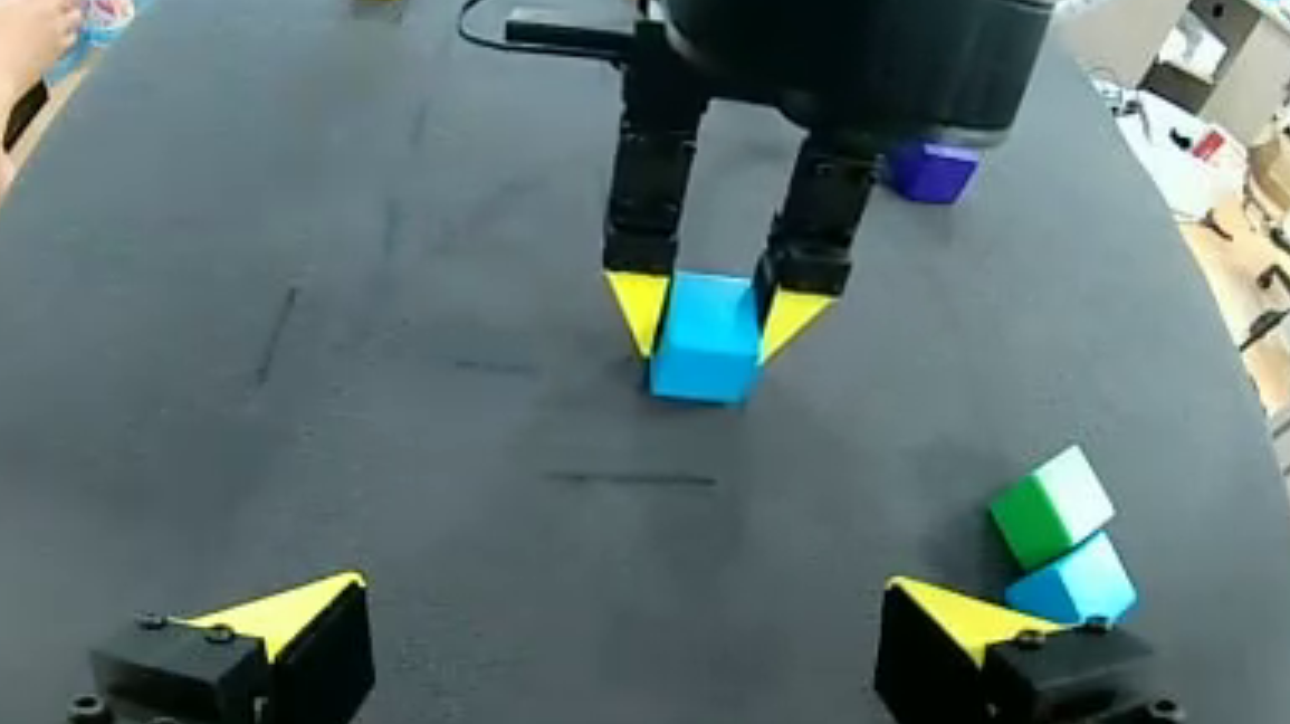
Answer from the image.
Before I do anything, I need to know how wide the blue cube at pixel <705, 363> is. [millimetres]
31mm

